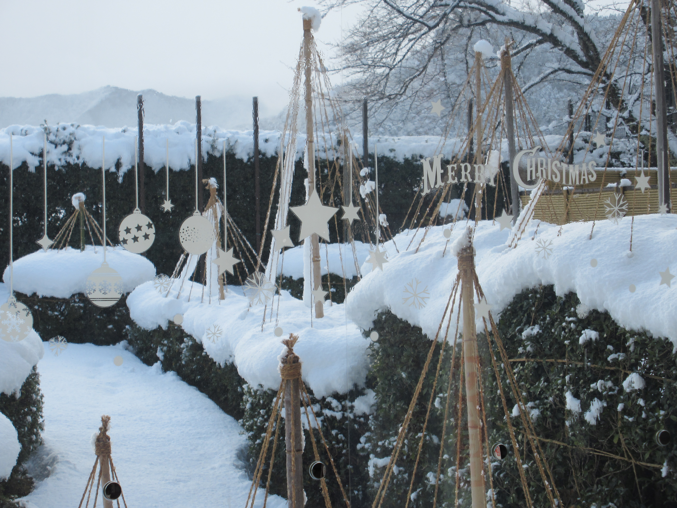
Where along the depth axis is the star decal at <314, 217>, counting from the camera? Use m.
~1.174 meters
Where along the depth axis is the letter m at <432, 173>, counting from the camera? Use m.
~1.129 meters
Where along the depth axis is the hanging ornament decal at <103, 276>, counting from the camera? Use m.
~1.141 meters
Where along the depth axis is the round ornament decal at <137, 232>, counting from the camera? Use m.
~1.160 meters
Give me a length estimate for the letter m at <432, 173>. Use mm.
~65 millimeters
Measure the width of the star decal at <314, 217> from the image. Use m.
~0.075 meters
